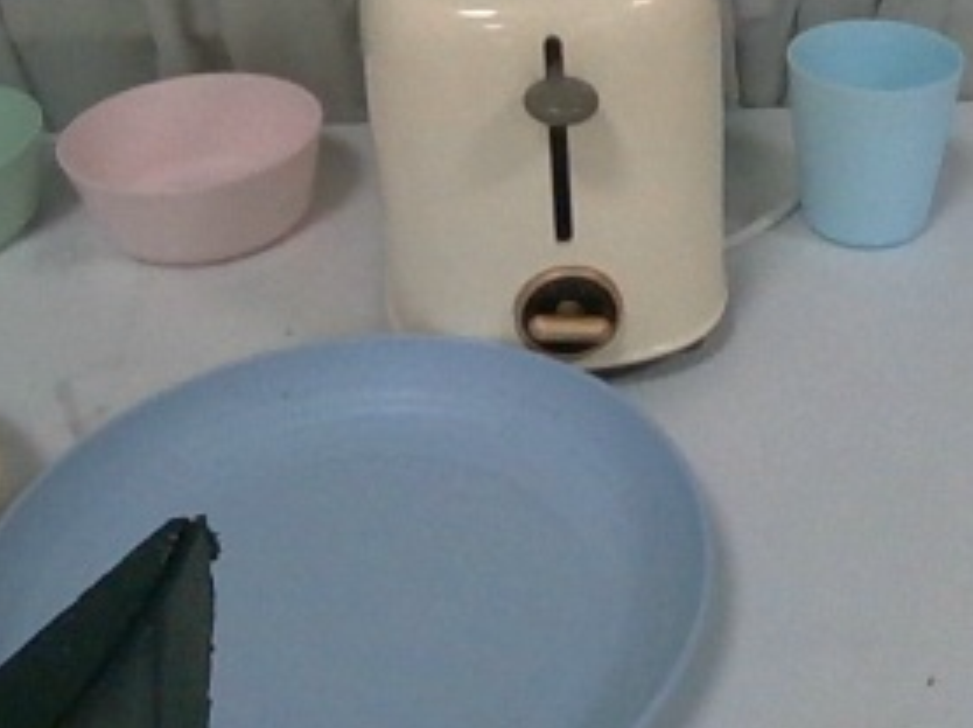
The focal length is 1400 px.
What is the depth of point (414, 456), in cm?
51.1
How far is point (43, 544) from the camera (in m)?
0.443
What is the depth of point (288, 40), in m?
0.695
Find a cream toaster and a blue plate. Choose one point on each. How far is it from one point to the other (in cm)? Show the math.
Cream toaster: pixel (537, 71), depth ~ 47.1 cm
Blue plate: pixel (467, 544), depth ~ 47.0 cm
Difference in the image plane ~ 16.1 cm
Depth difference = 47.1 - 47.0 = 0.1 cm
Total distance = sqrt(difference in the image plane**2 + depth difference**2) = sqrt(16.1**2 + 0.1**2) = 16.1 cm
